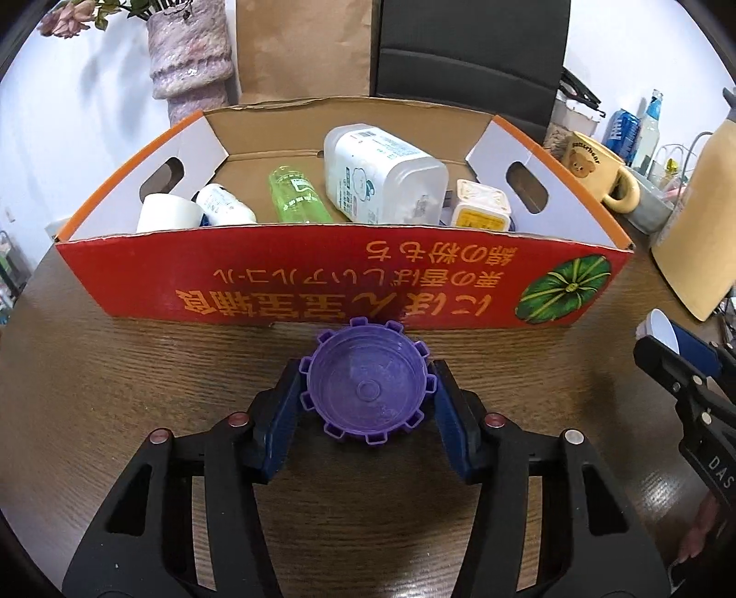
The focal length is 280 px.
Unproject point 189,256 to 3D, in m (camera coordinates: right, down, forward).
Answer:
(-0.070, -0.014, 0.097)

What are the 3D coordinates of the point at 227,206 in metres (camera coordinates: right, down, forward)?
(-0.092, -0.057, 0.166)

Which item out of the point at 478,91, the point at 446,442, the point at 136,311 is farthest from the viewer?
the point at 478,91

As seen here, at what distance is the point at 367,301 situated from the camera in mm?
124

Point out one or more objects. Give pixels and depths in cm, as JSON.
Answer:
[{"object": "yellow cube", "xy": [483, 209], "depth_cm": 16.6}, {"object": "red cardboard box", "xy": [322, 295], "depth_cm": 11.9}, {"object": "purple toothed lid", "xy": [366, 391], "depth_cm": 10.4}, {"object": "cotton bud tub", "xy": [382, 175], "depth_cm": 13.6}, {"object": "green bottle", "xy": [299, 193], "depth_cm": 17.0}, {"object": "white bottle", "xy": [226, 209], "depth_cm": 16.5}]

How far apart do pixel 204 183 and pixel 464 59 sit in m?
0.336

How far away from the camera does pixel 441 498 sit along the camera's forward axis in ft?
0.305

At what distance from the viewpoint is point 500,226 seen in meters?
0.168

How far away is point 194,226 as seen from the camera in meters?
0.152

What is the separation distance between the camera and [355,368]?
0.356 feet

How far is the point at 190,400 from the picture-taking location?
0.113 meters

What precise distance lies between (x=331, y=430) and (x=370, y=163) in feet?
0.428

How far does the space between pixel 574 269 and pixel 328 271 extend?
113 mm

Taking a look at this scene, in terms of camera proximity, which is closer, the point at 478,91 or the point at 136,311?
the point at 136,311

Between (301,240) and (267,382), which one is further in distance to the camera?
(267,382)

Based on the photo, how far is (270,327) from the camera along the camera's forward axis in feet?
0.474

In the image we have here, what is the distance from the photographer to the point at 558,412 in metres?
0.116

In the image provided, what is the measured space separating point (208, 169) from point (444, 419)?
0.294 metres
